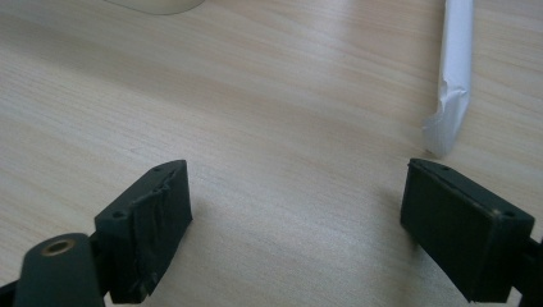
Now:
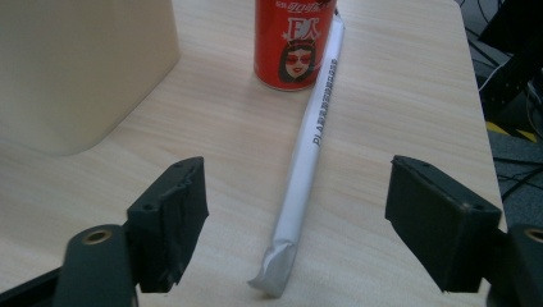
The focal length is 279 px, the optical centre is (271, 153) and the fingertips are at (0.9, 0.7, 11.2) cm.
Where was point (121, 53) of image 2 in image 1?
out of view
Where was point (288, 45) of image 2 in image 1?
out of view
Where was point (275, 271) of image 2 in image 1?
[450, 118]
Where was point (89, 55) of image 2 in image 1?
out of view
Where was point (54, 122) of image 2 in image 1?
out of view
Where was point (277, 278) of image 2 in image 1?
[449, 128]
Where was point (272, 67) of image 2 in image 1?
out of view
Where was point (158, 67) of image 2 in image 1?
out of view
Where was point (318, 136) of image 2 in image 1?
out of view
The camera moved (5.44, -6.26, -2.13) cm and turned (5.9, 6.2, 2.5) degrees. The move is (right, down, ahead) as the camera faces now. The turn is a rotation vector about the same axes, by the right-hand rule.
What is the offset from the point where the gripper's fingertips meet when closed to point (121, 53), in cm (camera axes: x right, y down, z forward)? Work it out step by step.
Match in image 1: out of view, so can't triangulate
Depth ≈ 17.8 cm
Right of the camera ≈ -9.7 cm
Down from the camera ≈ -6.5 cm
Offset = (right, down, depth) - fingertips = (-9.7, -6.5, 17.8) - (0.9, 0.7, 11.2) = (-10.6, -7.2, 6.6) cm
Between the fingers? no
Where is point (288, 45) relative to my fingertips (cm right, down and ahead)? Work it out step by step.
Match in image 1: out of view, so can't triangulate
Depth ≈ 19.8 cm
Right of the camera = (x - centre x) × depth / focal length = (288 - 271) × 19.8 / 279 = 1.2 cm
Down from the camera = (y - centre y) × depth / focal length = (45 - 153) × 19.8 / 279 = -7.7 cm
Offset = (right, down, depth) - fingertips = (1.2, -7.7, 19.8) - (0.9, 0.7, 11.2) = (0.3, -8.4, 8.6) cm
Between the fingers? no
